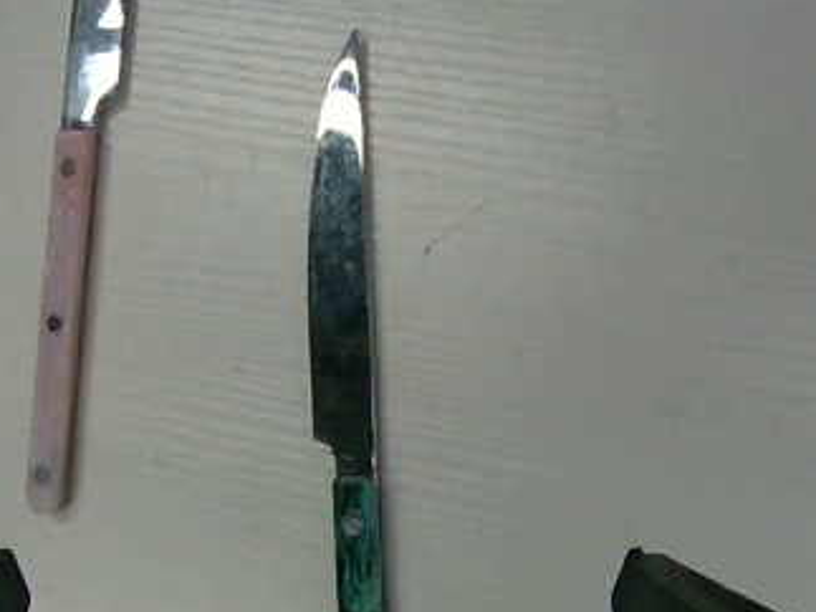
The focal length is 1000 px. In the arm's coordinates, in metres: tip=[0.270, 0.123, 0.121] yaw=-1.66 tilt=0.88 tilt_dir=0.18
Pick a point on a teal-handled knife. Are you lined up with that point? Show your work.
Teal-handled knife: pixel (352, 565)
Where the gripper would land, going straight down: (464, 504)
Error right in the picture ≈ -0.030 m
Error up in the picture ≈ -0.016 m
Picture right, in the arm's axes = (cos(yaw), sin(yaw)) = (cos(-1.66), sin(-1.66)) = (-0.089, -0.996)
Picture up, in the arm's axes = (-sin(yaw), cos(yaw)) = (0.996, -0.089)
Move = error right × picture right + error up × picture up = -0.030 × (-0.089, -0.996) + (-0.016) × (0.996, -0.089) = (-0.013, 0.031) m
Target = tip + move = (0.270, 0.123) + (-0.013, 0.031) = (0.257, 0.154) m
Length of the move = √((-0.013)² + 0.031²) = 0.034 m
Lined up (within 0.02 m)? 0.034 ≥ 0.02, so no
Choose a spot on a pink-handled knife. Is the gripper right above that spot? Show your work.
Pink-handled knife: pixel (72, 261)
Where the gripper would land, going straight down: (464, 504)
Error right in the picture ≈ -0.116 m
Error up in the picture ≈ 0.070 m
Picture right, in the arm's axes = (cos(yaw), sin(yaw)) = (cos(-1.66), sin(-1.66)) = (-0.089, -0.996)
Picture up, in the arm's axes = (-sin(yaw), cos(yaw)) = (0.996, -0.089)
Move = error right × picture right + error up × picture up = -0.116 × (-0.089, -0.996) + 0.070 × (0.996, -0.089) = (0.080, 0.109) m
Target = tip + move = (0.270, 0.123) + (0.080, 0.109) = (0.350, 0.232) m
Length of the move = √(0.080² + 0.109²) = 0.135 m
Lined up (within 0.02 m)? 0.135 ≥ 0.02, so no
